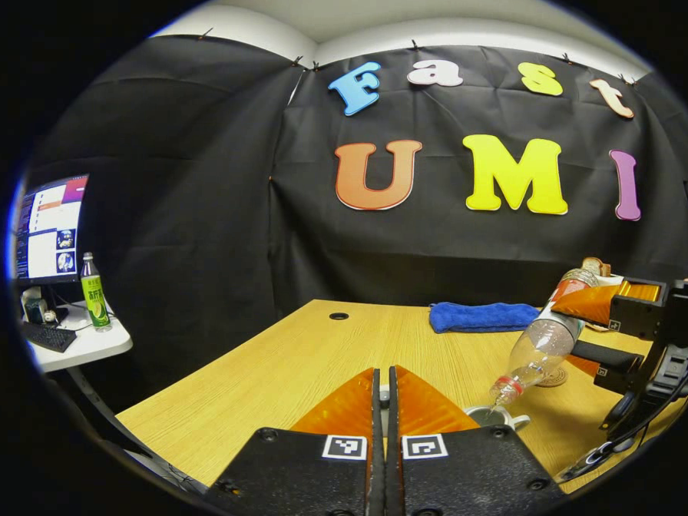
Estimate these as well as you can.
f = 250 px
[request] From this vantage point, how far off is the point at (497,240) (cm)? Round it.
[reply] 60 centimeters
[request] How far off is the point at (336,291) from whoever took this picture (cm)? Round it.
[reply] 85 centimeters
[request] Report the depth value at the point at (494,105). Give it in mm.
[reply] 580 millimeters
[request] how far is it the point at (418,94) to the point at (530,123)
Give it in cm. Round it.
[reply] 44 centimeters
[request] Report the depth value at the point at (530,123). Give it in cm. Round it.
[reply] 52 centimeters
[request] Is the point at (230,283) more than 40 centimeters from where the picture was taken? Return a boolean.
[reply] true
